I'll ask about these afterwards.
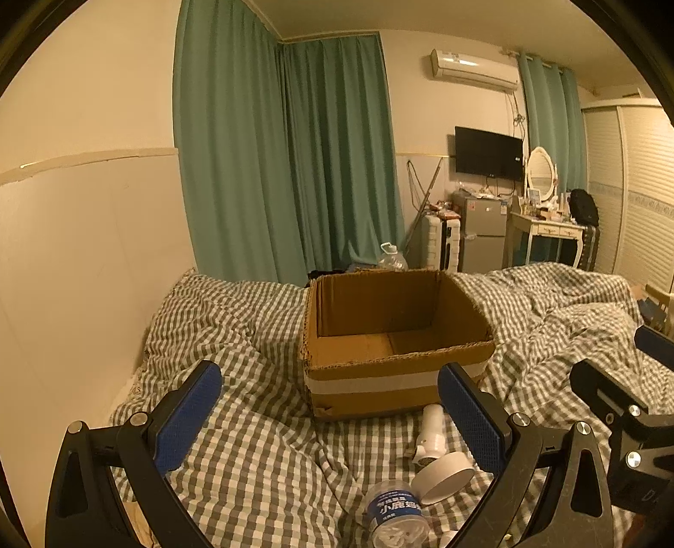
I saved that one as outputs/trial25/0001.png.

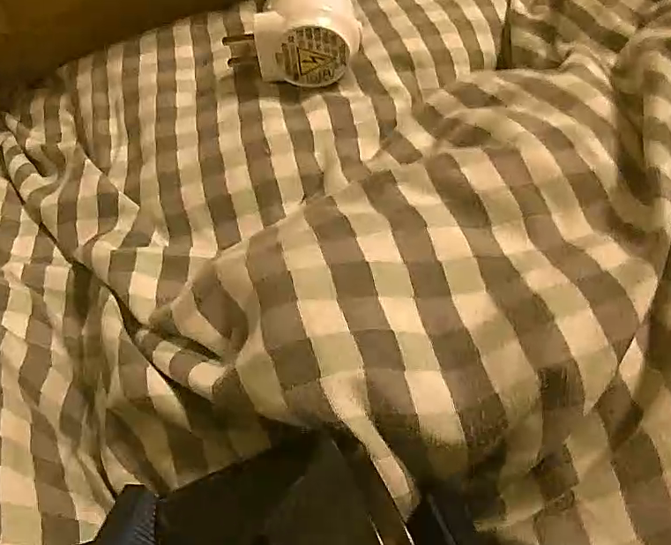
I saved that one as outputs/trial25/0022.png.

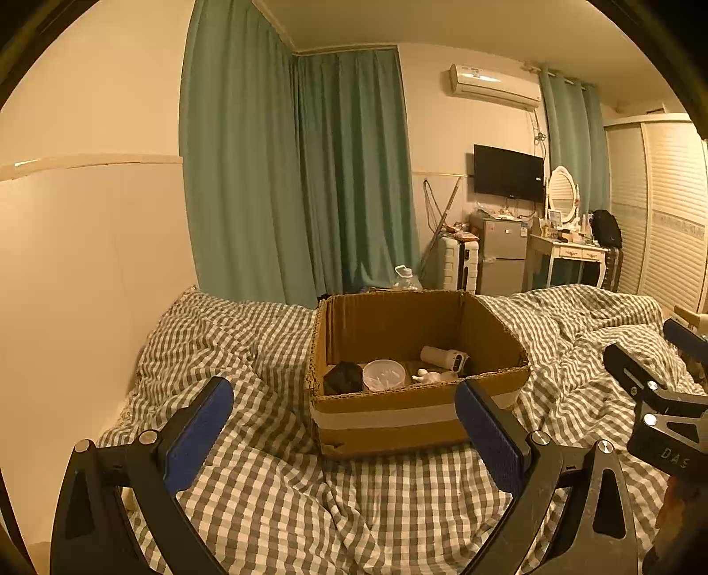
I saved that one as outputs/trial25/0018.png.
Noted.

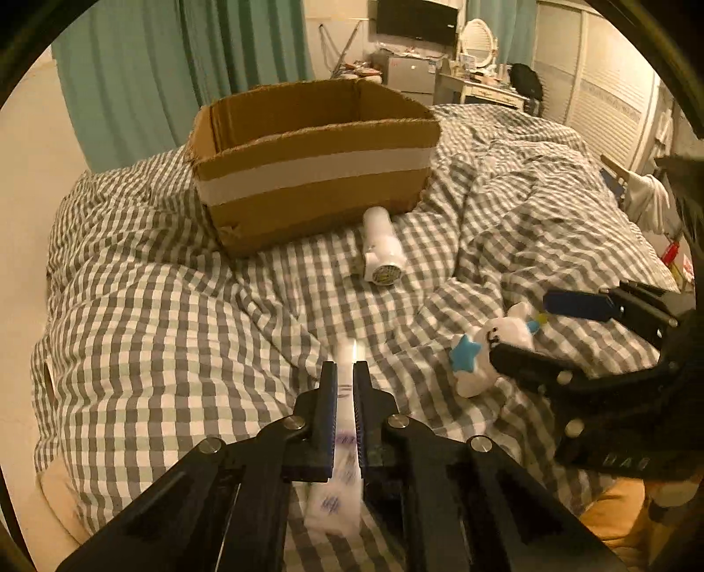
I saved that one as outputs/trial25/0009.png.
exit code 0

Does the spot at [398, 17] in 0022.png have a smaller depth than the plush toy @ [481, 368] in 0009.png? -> no
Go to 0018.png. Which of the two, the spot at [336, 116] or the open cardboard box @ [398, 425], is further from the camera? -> the spot at [336, 116]
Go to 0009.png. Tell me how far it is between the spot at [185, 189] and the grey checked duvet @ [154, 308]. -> roughly 30.7 centimetres
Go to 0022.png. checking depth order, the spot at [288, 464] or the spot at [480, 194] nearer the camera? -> the spot at [288, 464]
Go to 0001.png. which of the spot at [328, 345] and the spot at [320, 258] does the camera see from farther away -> the spot at [320, 258]
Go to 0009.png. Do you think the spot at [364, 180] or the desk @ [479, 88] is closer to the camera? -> the spot at [364, 180]
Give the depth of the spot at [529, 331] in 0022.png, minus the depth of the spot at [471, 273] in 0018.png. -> -177.8 centimetres
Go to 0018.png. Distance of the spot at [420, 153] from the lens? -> roughly 201.6 centimetres
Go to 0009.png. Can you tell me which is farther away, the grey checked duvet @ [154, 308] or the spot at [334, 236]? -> the spot at [334, 236]
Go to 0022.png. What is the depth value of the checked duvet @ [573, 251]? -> roughly 12.9 centimetres
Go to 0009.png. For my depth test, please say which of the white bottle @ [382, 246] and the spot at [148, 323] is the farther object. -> the white bottle @ [382, 246]
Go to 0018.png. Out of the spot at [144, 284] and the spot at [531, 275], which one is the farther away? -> the spot at [531, 275]
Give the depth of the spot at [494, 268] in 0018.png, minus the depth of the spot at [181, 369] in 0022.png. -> 173.9 centimetres
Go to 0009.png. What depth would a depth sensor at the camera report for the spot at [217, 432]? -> roughly 13.9 centimetres
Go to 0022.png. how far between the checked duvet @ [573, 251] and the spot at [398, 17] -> roughly 17.4 centimetres
